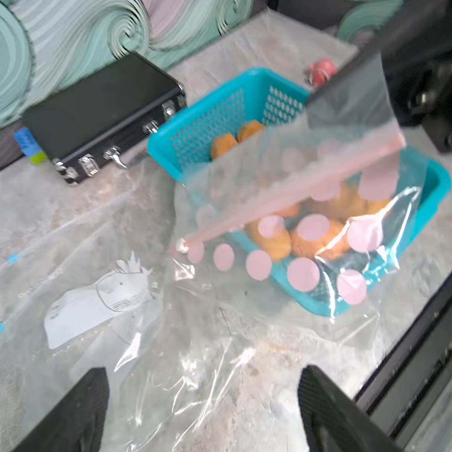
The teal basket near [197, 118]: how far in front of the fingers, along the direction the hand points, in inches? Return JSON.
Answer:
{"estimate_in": 15.9}
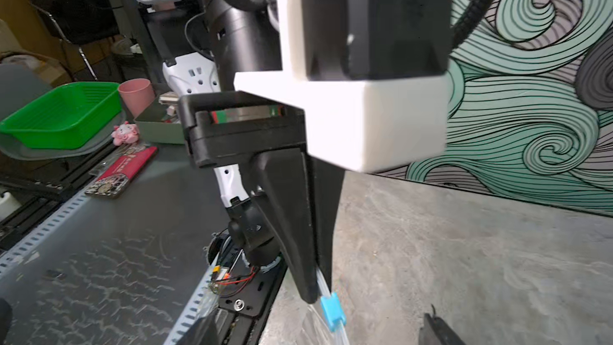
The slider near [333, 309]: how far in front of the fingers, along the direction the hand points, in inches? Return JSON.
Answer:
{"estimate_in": 1.3}
